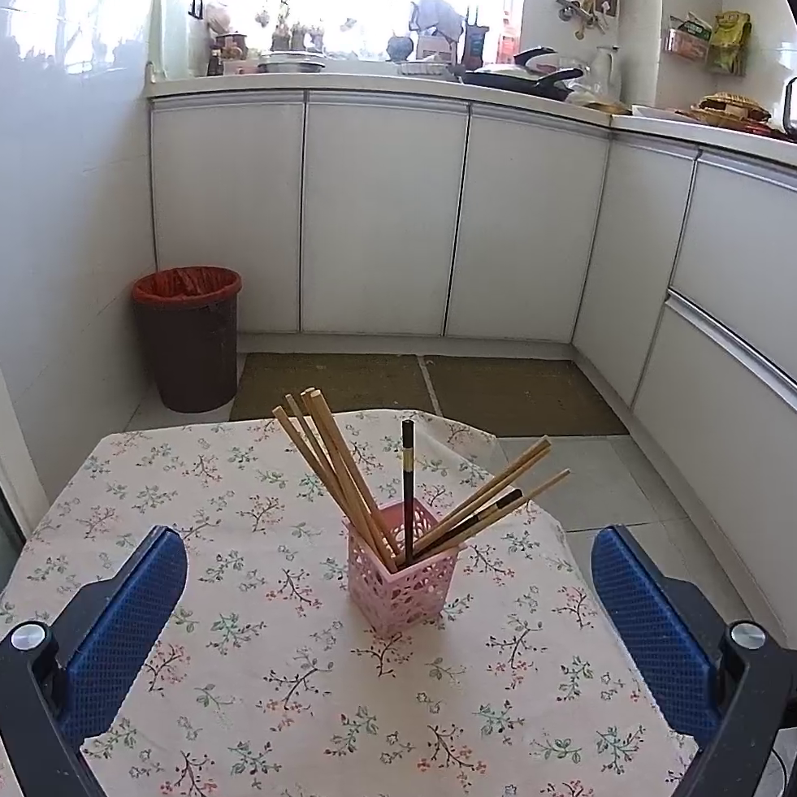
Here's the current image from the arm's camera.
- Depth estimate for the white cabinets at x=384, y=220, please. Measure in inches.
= 47.2
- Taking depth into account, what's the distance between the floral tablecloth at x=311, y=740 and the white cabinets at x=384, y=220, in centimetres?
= 112.7
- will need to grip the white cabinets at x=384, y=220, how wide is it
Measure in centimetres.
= 38.3
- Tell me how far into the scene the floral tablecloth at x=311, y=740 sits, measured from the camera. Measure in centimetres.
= 31.8
